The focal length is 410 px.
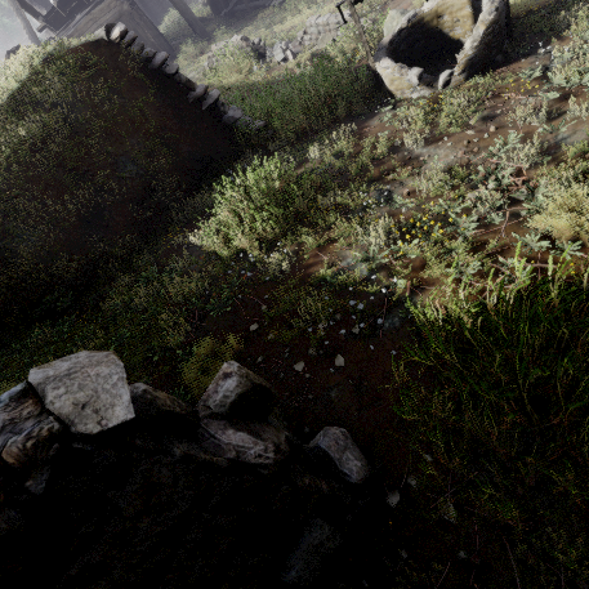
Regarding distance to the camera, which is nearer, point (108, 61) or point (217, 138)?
point (108, 61)

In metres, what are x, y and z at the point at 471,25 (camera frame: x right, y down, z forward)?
(3.00, -4.58, 7.52)

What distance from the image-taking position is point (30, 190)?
249 inches

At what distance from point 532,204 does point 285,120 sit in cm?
471

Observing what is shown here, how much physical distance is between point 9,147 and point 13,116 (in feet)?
1.71

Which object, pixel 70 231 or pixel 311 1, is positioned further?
pixel 311 1

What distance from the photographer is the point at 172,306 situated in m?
5.39

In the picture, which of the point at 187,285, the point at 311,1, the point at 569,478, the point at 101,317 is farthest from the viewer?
the point at 311,1

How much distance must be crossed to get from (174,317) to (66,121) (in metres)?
4.12

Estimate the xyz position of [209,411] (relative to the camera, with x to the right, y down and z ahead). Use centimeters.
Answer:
(-42, 58, 197)

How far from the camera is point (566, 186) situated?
427 centimetres

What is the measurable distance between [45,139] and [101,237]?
5.73 ft

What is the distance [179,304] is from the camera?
5.32 m

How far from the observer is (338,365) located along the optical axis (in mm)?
3777

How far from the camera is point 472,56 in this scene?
21.6ft

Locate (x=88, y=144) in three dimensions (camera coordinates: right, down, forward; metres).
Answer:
(-3.31, -2.37, 6.55)

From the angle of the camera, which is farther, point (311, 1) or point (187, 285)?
point (311, 1)

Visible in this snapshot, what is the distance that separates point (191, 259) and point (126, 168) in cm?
224

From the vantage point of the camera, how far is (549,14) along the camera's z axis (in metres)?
7.37

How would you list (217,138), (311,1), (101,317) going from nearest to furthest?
(101,317), (217,138), (311,1)

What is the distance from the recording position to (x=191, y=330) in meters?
4.88

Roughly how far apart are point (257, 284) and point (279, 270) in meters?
0.33

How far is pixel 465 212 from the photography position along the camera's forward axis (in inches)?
186
